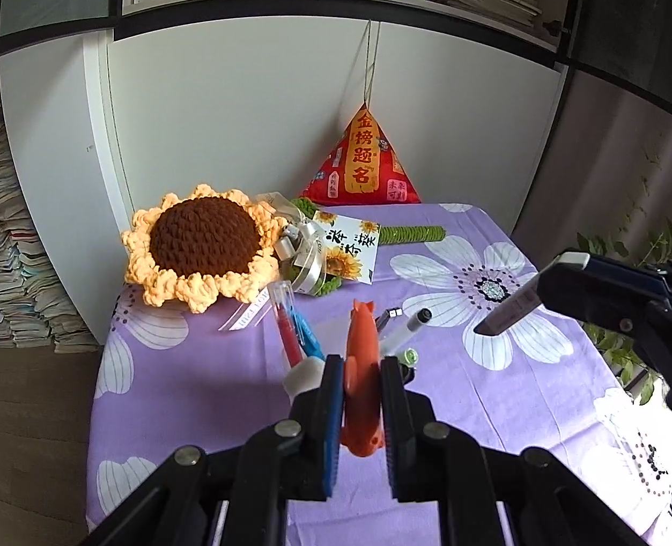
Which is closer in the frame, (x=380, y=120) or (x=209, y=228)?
(x=209, y=228)

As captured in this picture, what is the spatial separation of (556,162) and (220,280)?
0.95 metres

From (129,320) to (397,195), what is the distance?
0.46 meters

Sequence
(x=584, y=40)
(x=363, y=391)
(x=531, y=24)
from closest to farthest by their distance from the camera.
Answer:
(x=363, y=391) → (x=584, y=40) → (x=531, y=24)

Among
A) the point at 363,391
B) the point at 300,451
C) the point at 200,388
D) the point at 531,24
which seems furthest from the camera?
the point at 531,24

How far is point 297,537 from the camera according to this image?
0.18m

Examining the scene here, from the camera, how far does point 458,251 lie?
0.46 metres

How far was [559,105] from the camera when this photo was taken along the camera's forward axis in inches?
27.44

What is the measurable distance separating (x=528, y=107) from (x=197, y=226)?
81.5cm

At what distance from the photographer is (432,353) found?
324mm

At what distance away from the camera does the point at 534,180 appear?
0.88m

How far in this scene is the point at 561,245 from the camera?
80.6cm

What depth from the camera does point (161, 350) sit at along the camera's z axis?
30.5cm

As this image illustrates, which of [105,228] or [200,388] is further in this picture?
[105,228]

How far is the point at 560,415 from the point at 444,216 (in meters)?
0.36

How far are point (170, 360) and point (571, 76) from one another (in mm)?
1087

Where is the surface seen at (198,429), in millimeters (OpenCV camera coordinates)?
(-123, 134, 246)

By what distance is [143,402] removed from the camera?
257 millimetres

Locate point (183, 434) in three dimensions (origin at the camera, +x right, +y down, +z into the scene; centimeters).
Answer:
(-13.7, 13.8, 24.1)

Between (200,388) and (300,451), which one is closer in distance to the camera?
(300,451)

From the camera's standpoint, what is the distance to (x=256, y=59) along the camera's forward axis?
50.2 centimetres

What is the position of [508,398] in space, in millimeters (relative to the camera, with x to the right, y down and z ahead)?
(172, 127, 282)

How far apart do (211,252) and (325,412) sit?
0.28 meters
